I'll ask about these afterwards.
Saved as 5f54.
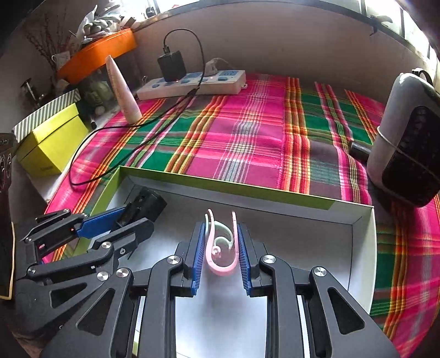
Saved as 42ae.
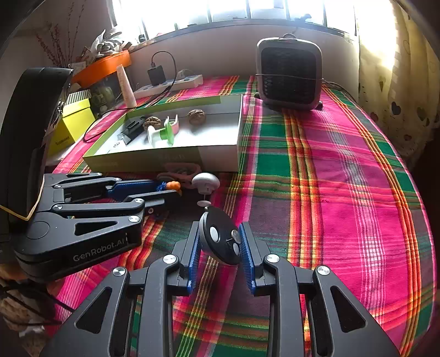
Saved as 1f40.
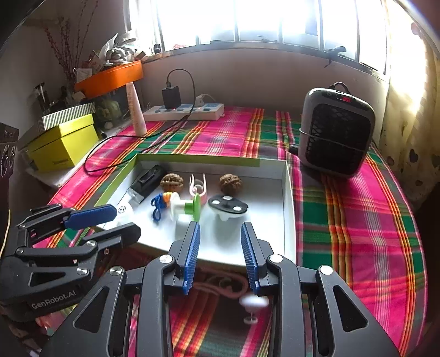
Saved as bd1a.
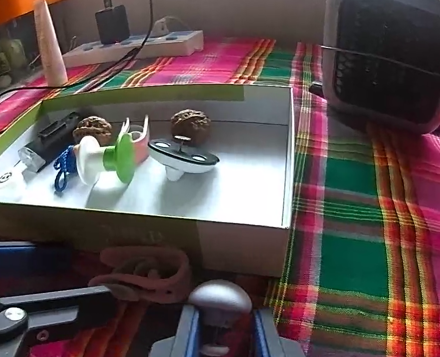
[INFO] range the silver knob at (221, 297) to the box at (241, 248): 27 mm.
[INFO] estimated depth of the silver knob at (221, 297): 108 mm.
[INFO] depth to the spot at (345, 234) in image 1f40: 160 mm.
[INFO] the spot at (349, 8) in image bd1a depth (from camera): 203 mm.
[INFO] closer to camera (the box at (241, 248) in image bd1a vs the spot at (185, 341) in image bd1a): The spot at (185, 341) in image bd1a.
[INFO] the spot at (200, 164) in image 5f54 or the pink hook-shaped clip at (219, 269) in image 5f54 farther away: The spot at (200, 164) in image 5f54.
